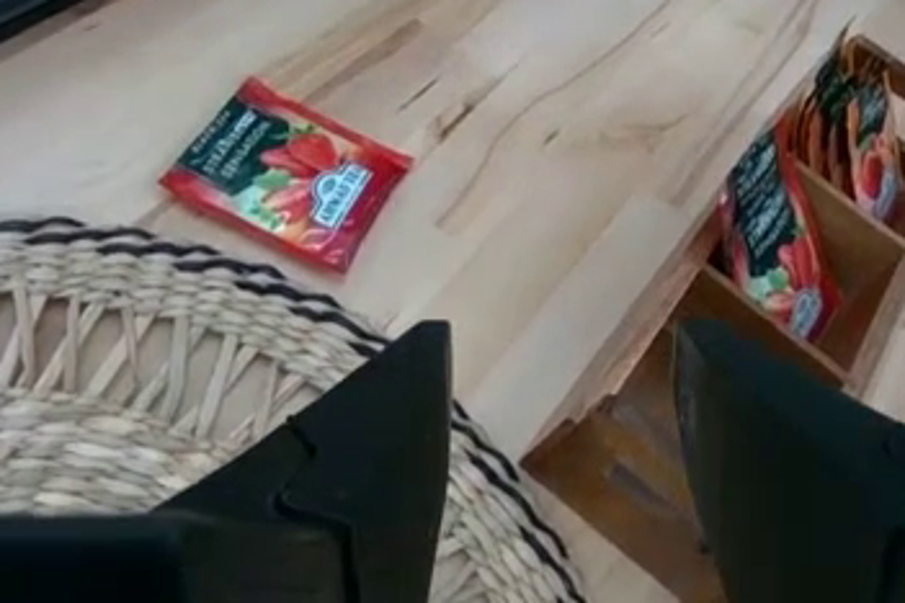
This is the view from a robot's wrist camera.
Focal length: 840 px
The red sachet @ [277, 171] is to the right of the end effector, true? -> no
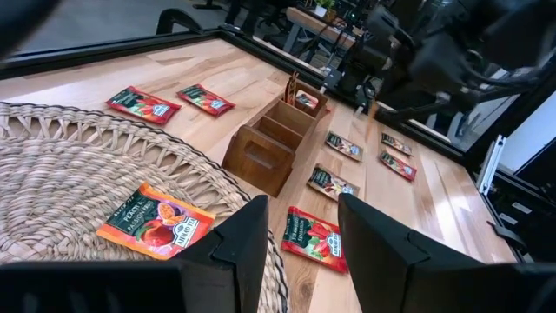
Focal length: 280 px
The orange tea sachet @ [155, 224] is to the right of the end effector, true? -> no
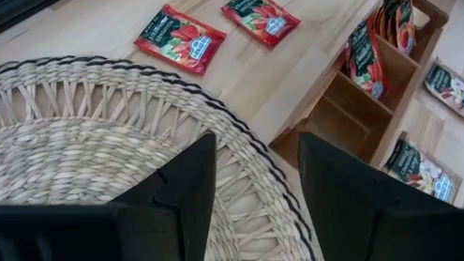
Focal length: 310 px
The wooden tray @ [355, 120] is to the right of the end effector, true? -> yes
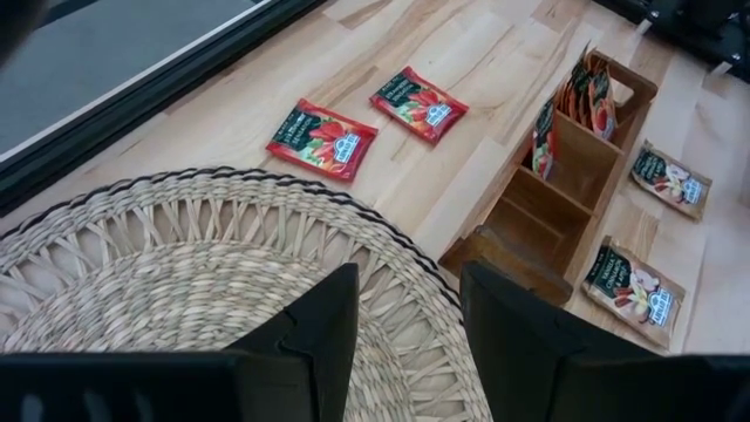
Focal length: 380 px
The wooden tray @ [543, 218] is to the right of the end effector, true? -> yes
